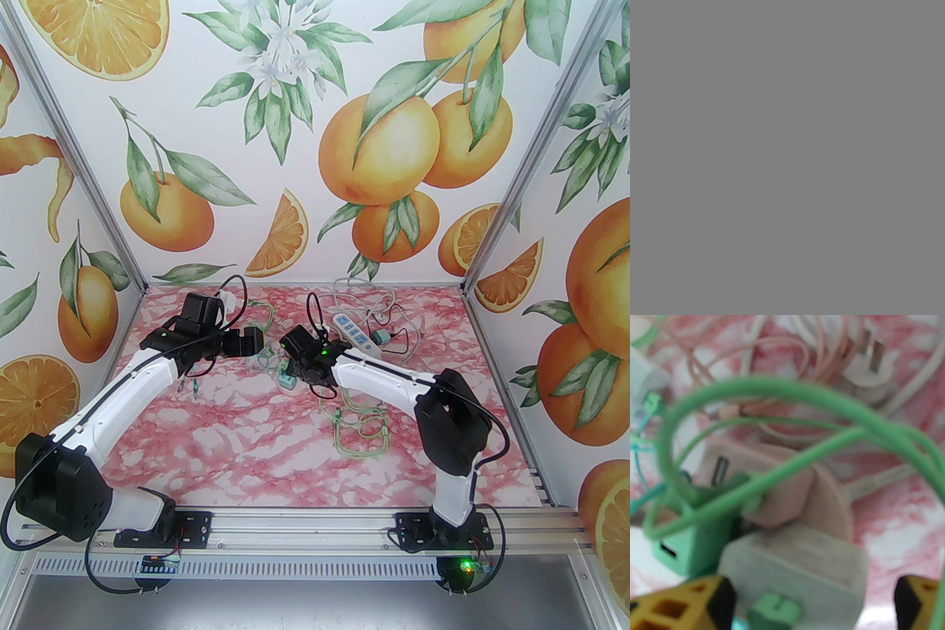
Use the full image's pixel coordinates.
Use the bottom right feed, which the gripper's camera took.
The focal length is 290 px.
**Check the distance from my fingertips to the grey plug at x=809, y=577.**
1.0 cm

